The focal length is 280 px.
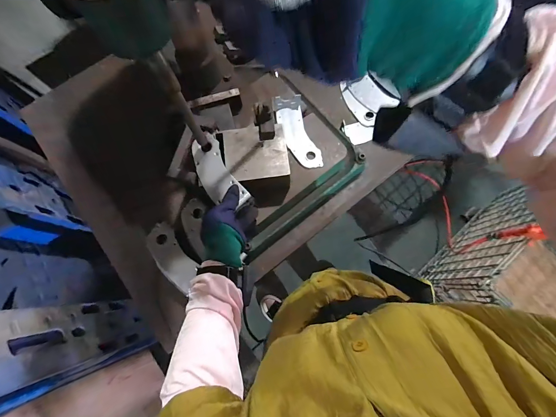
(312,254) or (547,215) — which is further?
(312,254)

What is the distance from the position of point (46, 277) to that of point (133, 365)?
0.429 meters

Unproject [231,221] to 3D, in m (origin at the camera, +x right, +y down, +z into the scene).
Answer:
(-0.083, 0.024, 0.497)

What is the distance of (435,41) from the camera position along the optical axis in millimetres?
160

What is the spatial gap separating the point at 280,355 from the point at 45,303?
807 millimetres

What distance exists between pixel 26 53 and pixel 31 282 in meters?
0.868

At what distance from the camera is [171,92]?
40.2 centimetres

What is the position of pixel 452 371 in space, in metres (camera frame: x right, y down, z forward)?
(0.125, 0.117, 0.201)

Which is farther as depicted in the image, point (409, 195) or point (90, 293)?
point (409, 195)

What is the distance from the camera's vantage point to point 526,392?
0.559ft

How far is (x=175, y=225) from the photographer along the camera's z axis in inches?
25.29

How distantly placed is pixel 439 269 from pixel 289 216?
775 mm

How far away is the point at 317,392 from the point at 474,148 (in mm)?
222

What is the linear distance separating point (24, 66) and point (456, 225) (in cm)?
198.3

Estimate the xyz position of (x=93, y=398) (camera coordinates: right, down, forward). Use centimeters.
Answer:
(-50.1, 51.6, 75.7)

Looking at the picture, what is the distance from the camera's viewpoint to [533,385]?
17.0 centimetres

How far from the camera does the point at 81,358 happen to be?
60.1 cm

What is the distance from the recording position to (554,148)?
0.196 m

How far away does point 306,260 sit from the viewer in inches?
54.24

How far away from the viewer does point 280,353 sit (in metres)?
0.286

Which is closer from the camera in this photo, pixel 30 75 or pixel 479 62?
pixel 479 62

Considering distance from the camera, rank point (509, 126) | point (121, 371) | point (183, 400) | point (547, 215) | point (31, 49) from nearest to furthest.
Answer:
point (509, 126) < point (547, 215) < point (183, 400) < point (121, 371) < point (31, 49)

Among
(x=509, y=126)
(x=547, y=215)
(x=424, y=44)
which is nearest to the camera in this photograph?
(x=424, y=44)
